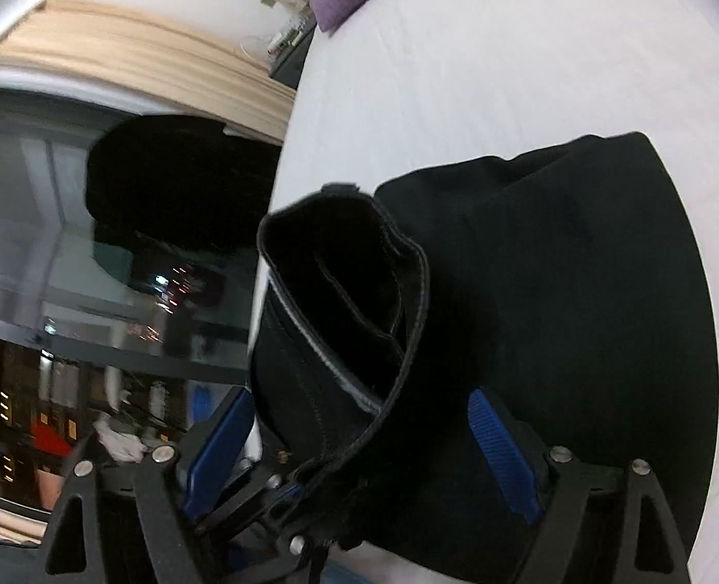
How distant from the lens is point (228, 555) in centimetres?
10.8

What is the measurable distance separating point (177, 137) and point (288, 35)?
103.1 cm

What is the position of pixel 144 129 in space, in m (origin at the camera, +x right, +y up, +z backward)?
(-0.872, 0.672, -0.949)

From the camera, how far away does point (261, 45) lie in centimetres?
160.2

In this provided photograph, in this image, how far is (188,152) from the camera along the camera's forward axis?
3.514 feet

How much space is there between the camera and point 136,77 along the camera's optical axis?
1.113 m

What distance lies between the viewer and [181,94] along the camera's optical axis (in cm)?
129.7

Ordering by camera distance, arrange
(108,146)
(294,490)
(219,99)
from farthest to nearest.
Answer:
1. (219,99)
2. (108,146)
3. (294,490)

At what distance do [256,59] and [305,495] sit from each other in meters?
2.352

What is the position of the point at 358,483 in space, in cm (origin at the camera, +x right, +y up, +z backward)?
(-0.1, -9.7, -14.0)

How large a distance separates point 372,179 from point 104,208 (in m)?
1.232

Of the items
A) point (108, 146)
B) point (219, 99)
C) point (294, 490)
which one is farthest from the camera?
point (219, 99)

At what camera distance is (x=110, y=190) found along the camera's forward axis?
920mm

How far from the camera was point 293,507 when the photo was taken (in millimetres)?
121

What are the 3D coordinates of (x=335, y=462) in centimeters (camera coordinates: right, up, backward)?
(-1.1, -7.7, -12.9)

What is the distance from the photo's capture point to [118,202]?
964mm

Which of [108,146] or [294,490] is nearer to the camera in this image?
[294,490]

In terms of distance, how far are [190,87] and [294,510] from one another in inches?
77.77

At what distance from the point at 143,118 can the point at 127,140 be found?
123 millimetres

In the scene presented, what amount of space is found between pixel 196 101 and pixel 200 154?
0.600 m

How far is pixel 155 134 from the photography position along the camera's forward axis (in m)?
0.979
